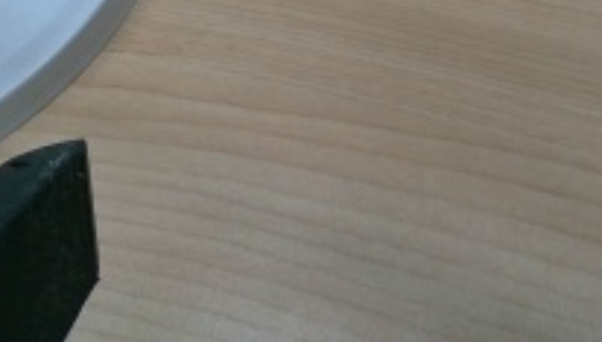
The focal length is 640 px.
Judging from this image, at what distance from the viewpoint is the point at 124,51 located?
18.7cm

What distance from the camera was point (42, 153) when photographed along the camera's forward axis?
3.50 inches

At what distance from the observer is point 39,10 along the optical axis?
0.610ft

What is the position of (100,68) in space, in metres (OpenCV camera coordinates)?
(-0.059, -0.030, 0.185)

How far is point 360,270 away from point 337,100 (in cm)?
4.8

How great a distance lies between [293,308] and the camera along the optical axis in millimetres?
142

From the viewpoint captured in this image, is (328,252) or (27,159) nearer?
(27,159)

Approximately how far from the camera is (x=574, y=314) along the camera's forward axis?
135mm

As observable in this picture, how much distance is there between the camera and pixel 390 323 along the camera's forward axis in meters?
0.138

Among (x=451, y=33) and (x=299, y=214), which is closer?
(x=299, y=214)

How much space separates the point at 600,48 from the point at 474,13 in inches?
1.37

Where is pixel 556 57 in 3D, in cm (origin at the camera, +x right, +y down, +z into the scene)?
(6.9, -3.1, 16.9)

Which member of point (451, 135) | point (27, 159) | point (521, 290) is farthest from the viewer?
point (451, 135)

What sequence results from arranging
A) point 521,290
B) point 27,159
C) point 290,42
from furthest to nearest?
point 290,42 → point 521,290 → point 27,159

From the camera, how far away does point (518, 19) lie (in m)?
0.178

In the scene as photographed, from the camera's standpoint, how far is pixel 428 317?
0.138m

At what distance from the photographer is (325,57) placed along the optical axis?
0.584 feet

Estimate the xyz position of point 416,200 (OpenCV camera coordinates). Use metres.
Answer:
(0.027, 0.007, 0.152)

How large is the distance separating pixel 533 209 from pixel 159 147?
9.5cm

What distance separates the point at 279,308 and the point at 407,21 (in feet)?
0.296

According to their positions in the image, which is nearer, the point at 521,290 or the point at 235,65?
the point at 521,290

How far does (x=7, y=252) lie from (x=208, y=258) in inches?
3.14

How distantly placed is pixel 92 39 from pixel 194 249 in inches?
2.94
